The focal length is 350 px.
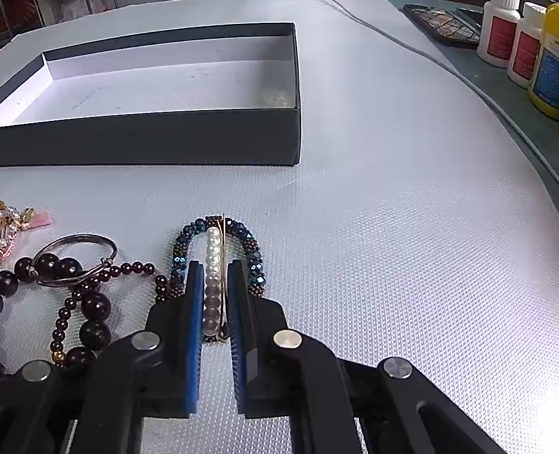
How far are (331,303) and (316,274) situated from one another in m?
0.017

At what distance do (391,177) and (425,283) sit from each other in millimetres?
76

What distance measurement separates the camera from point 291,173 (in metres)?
0.216

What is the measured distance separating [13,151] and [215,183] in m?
0.170

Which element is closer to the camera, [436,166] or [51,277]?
[51,277]

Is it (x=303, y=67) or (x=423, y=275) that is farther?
(x=303, y=67)

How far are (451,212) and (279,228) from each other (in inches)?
4.11

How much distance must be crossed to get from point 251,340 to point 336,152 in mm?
174

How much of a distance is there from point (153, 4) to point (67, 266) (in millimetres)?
602

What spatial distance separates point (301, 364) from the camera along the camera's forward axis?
6.9cm

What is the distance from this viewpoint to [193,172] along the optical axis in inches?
8.53

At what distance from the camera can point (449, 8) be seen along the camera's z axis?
49.8 centimetres

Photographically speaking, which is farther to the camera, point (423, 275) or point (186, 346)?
point (423, 275)

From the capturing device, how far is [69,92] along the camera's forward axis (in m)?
0.303

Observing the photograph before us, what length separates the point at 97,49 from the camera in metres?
0.308

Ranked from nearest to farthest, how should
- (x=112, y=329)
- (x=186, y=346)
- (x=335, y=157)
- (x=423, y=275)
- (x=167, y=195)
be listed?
1. (x=186, y=346)
2. (x=112, y=329)
3. (x=423, y=275)
4. (x=167, y=195)
5. (x=335, y=157)

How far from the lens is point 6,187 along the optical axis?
0.209 m

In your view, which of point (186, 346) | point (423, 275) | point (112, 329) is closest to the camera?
point (186, 346)

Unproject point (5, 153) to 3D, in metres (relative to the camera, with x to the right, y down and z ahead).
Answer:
(-0.217, -0.055, 0.214)

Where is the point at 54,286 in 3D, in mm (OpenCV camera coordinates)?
(-106, 32, 143)

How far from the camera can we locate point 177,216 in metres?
0.193

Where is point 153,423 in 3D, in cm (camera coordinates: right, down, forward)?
(-4.6, 8.1, 11.9)

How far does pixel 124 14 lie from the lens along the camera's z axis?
51.2 centimetres
